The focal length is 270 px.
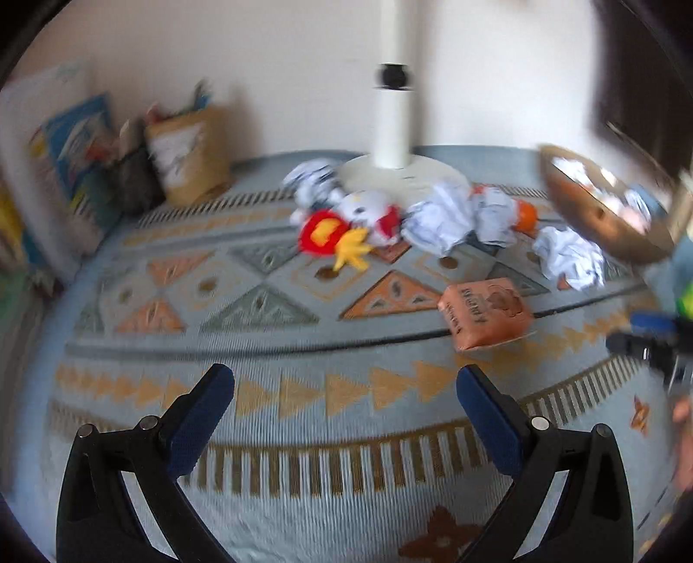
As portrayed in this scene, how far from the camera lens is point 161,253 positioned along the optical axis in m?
0.235

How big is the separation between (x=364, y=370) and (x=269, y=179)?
0.921ft

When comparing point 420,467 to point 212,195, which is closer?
point 420,467

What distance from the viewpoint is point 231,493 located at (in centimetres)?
10.1

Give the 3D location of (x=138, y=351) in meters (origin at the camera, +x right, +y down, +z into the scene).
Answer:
(-0.160, 0.049, 0.158)

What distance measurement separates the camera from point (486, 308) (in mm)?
153

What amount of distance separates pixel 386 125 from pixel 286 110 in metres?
0.147

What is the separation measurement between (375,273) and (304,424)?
12.3 cm

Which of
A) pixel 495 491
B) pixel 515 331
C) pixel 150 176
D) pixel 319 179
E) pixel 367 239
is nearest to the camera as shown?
pixel 495 491

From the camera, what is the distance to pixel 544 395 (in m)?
0.128

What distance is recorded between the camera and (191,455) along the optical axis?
61 mm

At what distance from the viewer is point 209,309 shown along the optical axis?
18.5 cm

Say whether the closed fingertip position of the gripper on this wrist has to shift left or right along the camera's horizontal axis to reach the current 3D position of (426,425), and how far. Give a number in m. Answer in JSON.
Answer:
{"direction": "right", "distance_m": 0.046}

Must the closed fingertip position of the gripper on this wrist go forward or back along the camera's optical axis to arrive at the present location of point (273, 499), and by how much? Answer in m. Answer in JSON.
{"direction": "back", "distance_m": 0.029}

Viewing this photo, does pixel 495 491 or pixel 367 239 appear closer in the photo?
pixel 495 491

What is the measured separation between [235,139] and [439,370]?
383mm

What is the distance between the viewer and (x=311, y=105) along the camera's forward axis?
30.0 centimetres

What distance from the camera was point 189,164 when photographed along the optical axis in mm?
252

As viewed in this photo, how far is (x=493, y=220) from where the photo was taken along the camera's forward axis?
0.199 metres

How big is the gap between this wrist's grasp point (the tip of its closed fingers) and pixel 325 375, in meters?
0.028

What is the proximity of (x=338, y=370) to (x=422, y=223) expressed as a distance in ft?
0.419

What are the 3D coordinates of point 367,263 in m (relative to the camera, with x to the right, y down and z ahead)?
(0.019, -0.020, 0.212)

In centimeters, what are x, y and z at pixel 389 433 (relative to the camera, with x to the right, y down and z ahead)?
(2.4, 7.7, 12.6)

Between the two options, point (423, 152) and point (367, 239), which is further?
point (423, 152)

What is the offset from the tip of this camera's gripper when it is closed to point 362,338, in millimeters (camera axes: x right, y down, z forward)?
(12, -4, 37)

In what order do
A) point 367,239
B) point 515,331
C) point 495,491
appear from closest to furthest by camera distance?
1. point 495,491
2. point 515,331
3. point 367,239

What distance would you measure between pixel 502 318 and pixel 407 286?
0.074m
